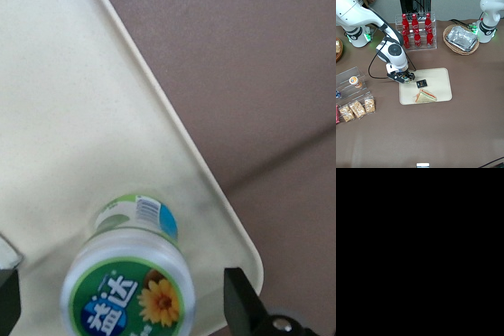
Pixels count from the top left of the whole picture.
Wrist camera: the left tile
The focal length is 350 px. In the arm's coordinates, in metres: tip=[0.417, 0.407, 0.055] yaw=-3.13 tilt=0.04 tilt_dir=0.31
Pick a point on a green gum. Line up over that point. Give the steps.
Green gum: at (127, 297)
Going straight down, the gripper lands at: (124, 271)
Error right in the image: about 0.004 m
Error up in the image: about 0.000 m
Image right, in the arm's axes = (cos(yaw), sin(yaw)) = (cos(-3.13), sin(-3.13)) = (-1.000, -0.012)
Image up, in the arm's axes = (-sin(yaw), cos(yaw)) = (0.012, -1.000)
Move = error right * image right + error up * image up = 0.004 * (-1.000, -0.012) + 0.000 * (0.012, -1.000) = (-0.004, 0.000) m
New position = tip + move = (0.417, 0.407) + (-0.004, 0.000) = (0.413, 0.407) m
Length of the move = sqrt((-0.004)^2 + 0.000^2) = 0.004 m
Lined up already (within 0.02 m)? 0.004 < 0.02, so yes
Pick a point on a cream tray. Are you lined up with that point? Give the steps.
Cream tray: at (53, 116)
Going straight down, the gripper lands at: (124, 271)
Error right in the image: about -0.046 m
Error up in the image: about 0.068 m
Image right, in the arm's axes = (cos(yaw), sin(yaw)) = (cos(-3.13), sin(-3.13)) = (-1.000, -0.012)
Image up, in the arm's axes = (-sin(yaw), cos(yaw)) = (0.012, -1.000)
Move = error right * image right + error up * image up = -0.046 * (-1.000, -0.012) + 0.068 * (0.012, -1.000) = (0.047, -0.067) m
New position = tip + move = (0.417, 0.407) + (0.047, -0.067) = (0.464, 0.340) m
Length of the move = sqrt(0.047^2 + (-0.067)^2) = 0.082 m
Lined up (within 0.02 m)? 0.082 >= 0.02, so no
